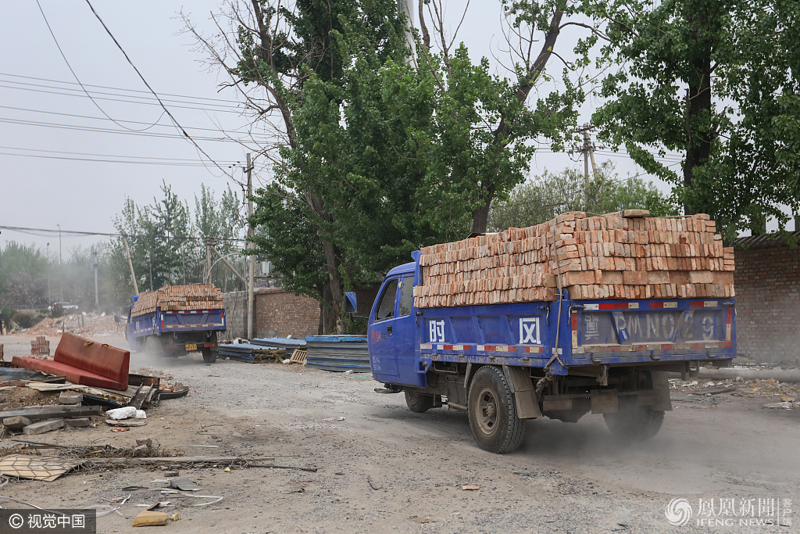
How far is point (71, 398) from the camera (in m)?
9.285
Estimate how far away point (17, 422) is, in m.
8.305
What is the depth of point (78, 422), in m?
8.930
